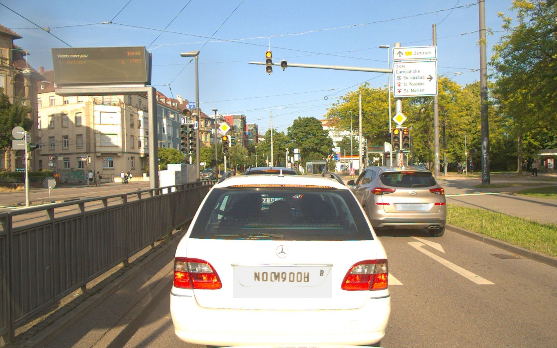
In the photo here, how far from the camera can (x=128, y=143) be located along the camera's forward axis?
76.9 m

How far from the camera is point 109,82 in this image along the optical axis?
8.38m

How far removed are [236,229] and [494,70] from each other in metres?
22.7

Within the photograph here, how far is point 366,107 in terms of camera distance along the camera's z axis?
67.9 metres

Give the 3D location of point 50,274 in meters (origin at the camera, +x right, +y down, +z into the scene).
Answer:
(-2.06, 0.87, 4.14)

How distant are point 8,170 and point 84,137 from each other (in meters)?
24.1

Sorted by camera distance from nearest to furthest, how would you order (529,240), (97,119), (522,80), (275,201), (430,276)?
(275,201) < (430,276) < (529,240) < (522,80) < (97,119)

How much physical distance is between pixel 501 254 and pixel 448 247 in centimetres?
104

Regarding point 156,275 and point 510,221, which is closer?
point 156,275

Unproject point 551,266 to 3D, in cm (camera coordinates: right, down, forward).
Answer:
(443, 150, 774)

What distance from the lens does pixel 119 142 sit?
244ft

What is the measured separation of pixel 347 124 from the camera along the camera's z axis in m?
68.2

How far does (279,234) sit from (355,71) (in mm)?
16826

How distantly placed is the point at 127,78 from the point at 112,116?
70321mm

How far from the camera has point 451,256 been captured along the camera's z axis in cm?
846

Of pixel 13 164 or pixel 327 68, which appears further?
pixel 13 164

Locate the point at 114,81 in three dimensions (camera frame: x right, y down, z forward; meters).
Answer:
(-3.04, -1.53, 8.42)

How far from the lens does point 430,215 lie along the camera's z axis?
1046cm

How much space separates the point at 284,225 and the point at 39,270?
2.20 meters

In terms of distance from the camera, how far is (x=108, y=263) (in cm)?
562

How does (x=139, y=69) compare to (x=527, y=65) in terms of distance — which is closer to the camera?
(x=139, y=69)

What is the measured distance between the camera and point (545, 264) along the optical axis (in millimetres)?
7920

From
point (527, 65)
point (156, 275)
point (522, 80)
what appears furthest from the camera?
point (522, 80)
